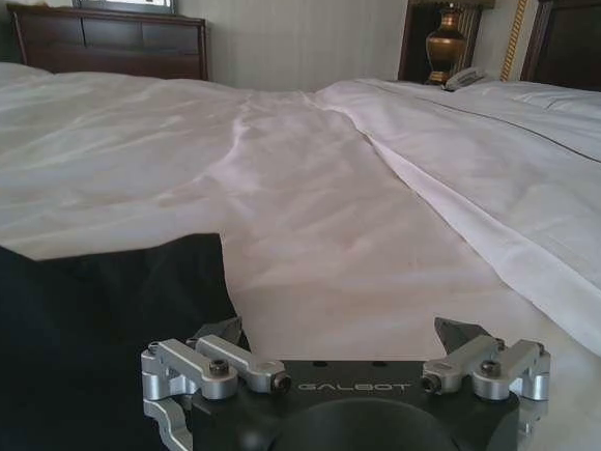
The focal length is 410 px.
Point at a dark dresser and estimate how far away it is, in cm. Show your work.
Location: (61, 39)
Edges: (17, 37), (206, 48)
Size in pixels = sqrt((206 - 17)^2 + (48 - 37)^2) = 189 px
Physical size ≈ 114.5 cm
Distance = focal length * physical size / size in pixels = 410 * 114.5 / 189 = 248.4 cm
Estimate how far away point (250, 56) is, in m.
3.210
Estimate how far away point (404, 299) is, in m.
0.281
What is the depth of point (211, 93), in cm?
121.8
